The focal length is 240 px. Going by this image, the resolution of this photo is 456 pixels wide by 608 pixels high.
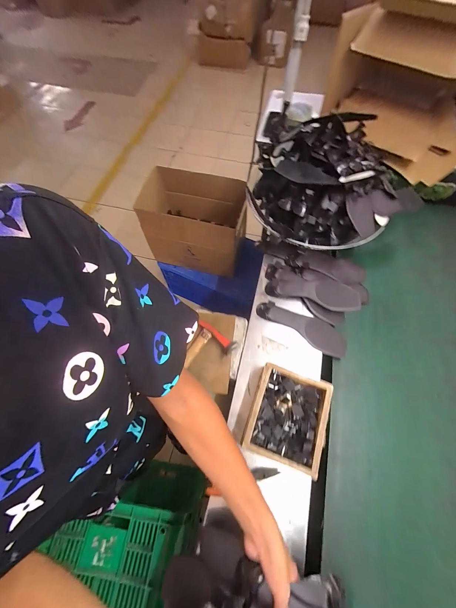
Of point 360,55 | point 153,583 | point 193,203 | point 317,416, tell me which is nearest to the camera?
point 317,416

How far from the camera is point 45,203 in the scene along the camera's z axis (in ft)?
0.556

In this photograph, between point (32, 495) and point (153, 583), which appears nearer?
point (32, 495)

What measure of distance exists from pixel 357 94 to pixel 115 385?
140.6 cm

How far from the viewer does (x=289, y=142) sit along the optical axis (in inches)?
27.02

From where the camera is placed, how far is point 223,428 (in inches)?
14.17

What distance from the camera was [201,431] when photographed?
34.7 centimetres

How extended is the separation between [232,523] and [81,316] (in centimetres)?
47.8

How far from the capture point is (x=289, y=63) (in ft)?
3.651

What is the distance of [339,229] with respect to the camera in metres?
0.657

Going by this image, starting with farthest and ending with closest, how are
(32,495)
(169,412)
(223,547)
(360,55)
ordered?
1. (360,55)
2. (223,547)
3. (169,412)
4. (32,495)

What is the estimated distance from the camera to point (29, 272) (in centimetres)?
16.5

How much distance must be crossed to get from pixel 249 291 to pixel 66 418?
1076mm

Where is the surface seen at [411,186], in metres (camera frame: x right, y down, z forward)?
(0.624, -0.401, 0.810)

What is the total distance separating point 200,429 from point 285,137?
0.758 m

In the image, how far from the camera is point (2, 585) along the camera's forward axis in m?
0.282

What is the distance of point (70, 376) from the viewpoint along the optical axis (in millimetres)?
193

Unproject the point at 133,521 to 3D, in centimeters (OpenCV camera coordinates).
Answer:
(-25.1, 58.0, 63.6)

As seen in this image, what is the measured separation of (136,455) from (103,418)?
294 mm

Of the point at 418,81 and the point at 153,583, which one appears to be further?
the point at 418,81

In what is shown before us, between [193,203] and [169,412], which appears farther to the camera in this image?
[193,203]

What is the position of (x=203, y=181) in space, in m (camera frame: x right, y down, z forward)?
(-0.120, -0.585, 1.139)

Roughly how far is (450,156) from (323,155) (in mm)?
566
